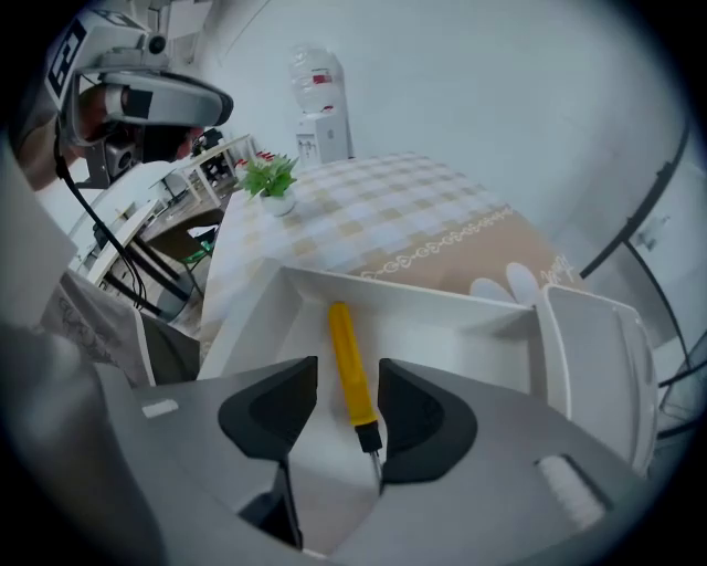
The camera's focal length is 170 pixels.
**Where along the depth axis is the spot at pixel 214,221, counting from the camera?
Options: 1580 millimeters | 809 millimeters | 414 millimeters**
809 millimeters

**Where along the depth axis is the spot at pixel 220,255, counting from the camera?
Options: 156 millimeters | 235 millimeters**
235 millimeters

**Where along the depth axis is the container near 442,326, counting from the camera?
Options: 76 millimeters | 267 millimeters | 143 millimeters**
143 millimeters

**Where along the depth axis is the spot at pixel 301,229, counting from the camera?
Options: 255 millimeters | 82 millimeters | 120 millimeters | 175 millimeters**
255 millimeters

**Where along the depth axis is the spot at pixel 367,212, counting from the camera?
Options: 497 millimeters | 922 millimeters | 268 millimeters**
268 millimeters

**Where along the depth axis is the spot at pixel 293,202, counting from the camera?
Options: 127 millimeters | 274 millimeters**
274 millimeters

